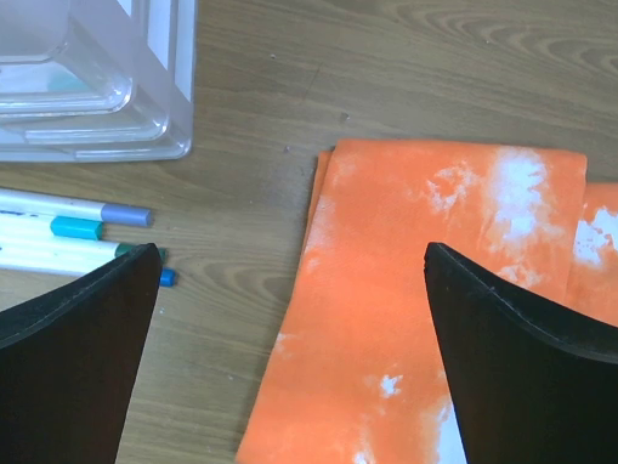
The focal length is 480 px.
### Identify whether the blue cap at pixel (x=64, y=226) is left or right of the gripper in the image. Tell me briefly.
Left, I think.

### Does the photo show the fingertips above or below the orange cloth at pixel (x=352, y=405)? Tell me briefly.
The fingertips appear above the orange cloth at pixel (x=352, y=405) in the photo.

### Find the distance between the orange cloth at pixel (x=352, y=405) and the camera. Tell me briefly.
About 0.305 m.

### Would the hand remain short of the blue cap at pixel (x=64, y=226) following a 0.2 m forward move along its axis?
no

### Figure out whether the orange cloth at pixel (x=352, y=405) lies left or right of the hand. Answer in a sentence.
It's right for the orange cloth at pixel (x=352, y=405).

